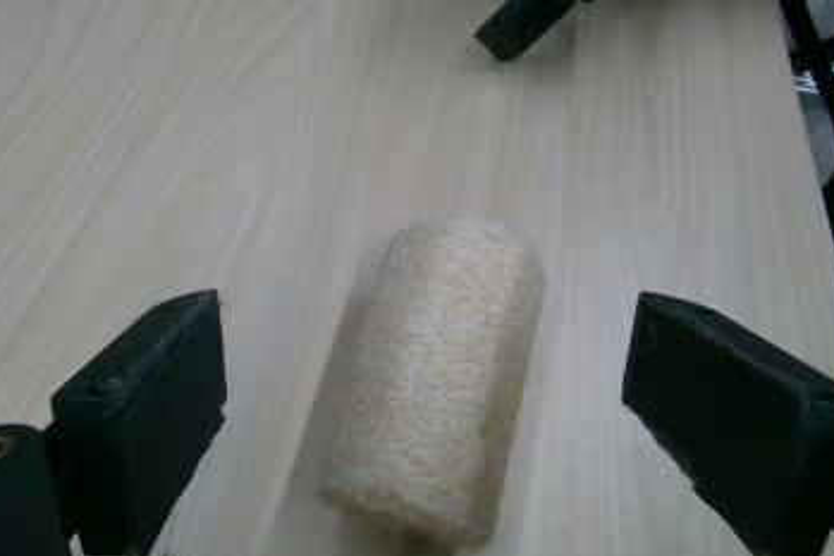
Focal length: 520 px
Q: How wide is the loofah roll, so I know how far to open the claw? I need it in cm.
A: 4.7
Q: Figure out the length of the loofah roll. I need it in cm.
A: 8.1
